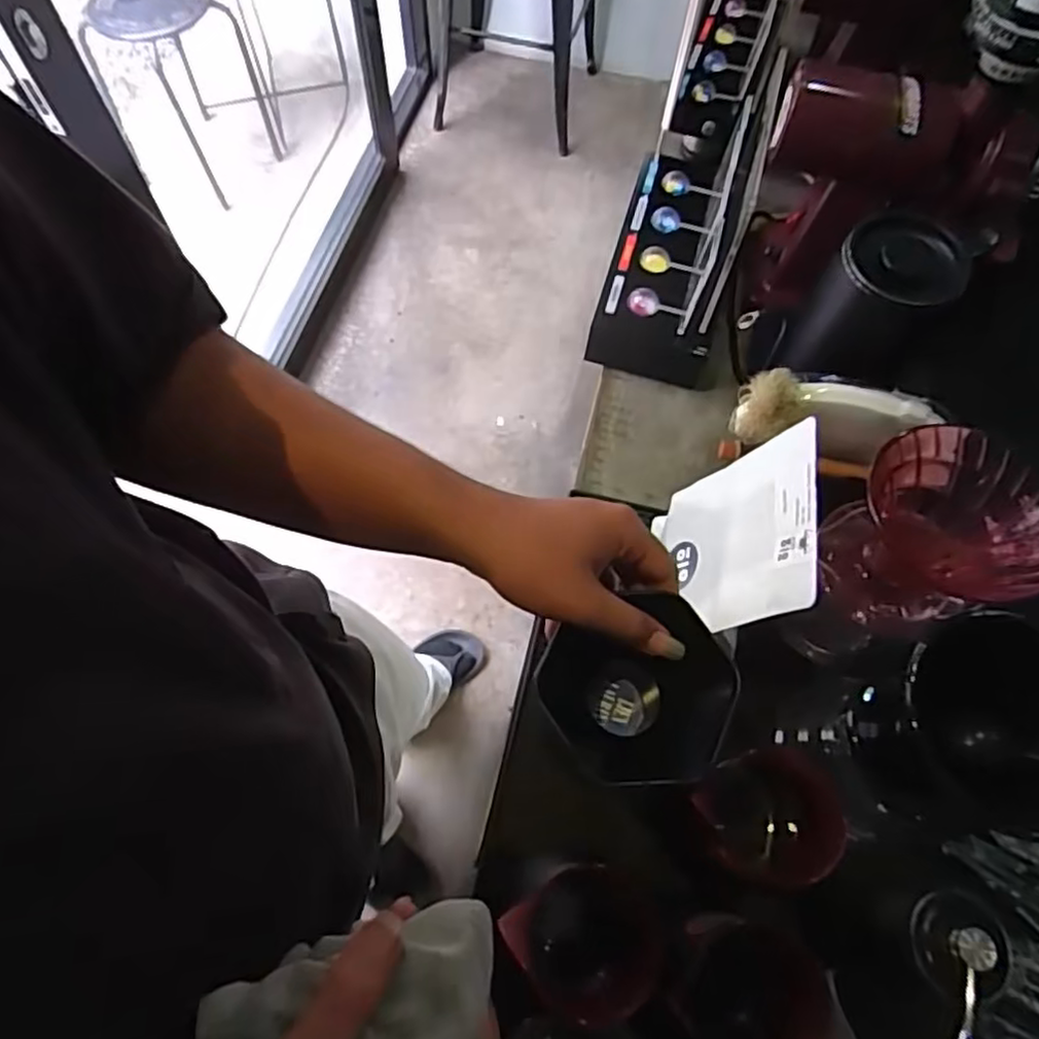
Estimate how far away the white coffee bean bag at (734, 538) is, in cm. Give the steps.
Edges: (808, 417), (808, 608)
Physical span: about 13.4 cm
Apparent span = 608 - 417 = 191 px
Focal length: about 700 px
Distance = focal length * physical span / apparent span = 700 * 13.4 / 191 = 49.1 cm
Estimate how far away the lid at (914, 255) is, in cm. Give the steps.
Edges: (840, 261), (972, 261)
Physical span: about 9.7 cm
Apparent span = 972 - 840 = 132 px
Distance = focal length * physical span / apparent span = 700 * 9.7 / 132 = 51.4 cm
